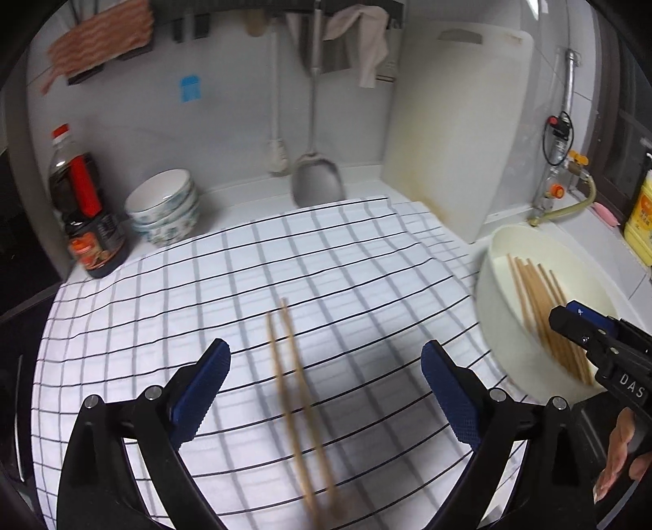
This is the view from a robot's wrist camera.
How far away from the viewer does the white cutting board at [452, 135] sit in metres? 0.337 m
Estimate how far from the lens the ladle at [316, 179] is. (in metres) 0.387 m
From where the camera is, is the white checked cloth at [245, 285] the more distant one compared to the spot at pixel [327, 404]? yep
How far does the ladle at [316, 179] sit from the white checked cloth at [245, 285] in metres? 0.207 m
